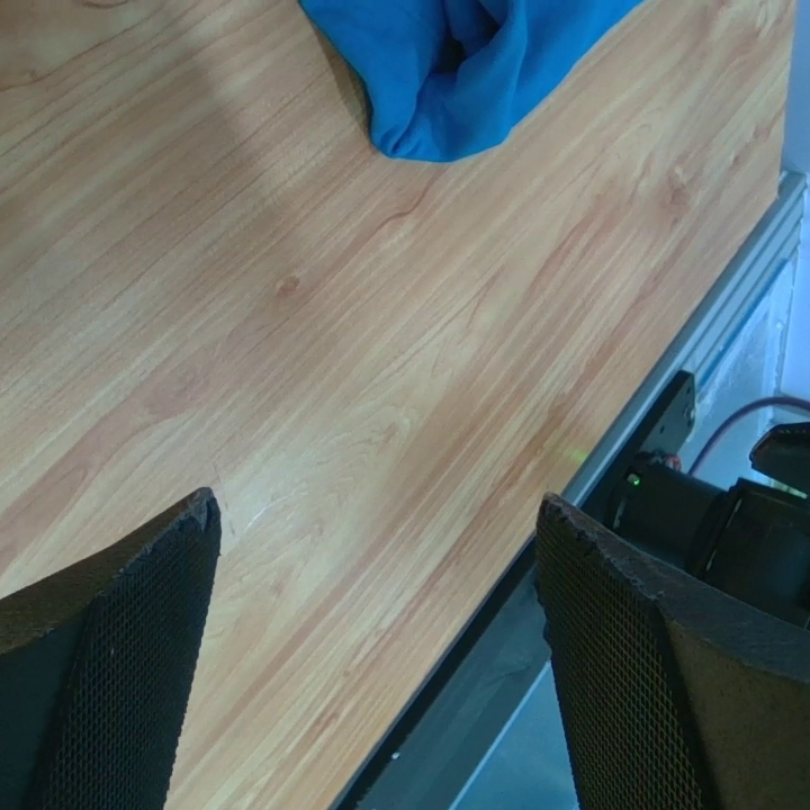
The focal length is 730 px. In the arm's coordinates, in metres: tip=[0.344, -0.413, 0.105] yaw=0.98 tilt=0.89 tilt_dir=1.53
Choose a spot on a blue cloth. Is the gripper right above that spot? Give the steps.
Blue cloth: pixel (460, 63)
Going straight down, the gripper lands at: (141, 376)
Gap right in the image ~ 0.112 m
Gap up in the image ~ 0.080 m
Image right, in the arm's axes = (cos(yaw), sin(yaw)) = (cos(0.98), sin(0.98)) = (0.557, 0.830)
Image up, in the arm's axes = (-sin(yaw), cos(yaw)) = (-0.830, 0.557)
Move = gap right * image right + gap up * image up = 0.112 * (0.557, 0.830) + 0.080 * (-0.830, 0.557) = (-0.004, 0.138) m
Goal = tip + move = (0.344, -0.413) + (-0.004, 0.138) = (0.340, -0.275) m
Distance to move = sqrt((-0.004)**2 + 0.138**2) = 0.138 m
Lined up (within 0.02 m)? 0.138 >= 0.02, so no
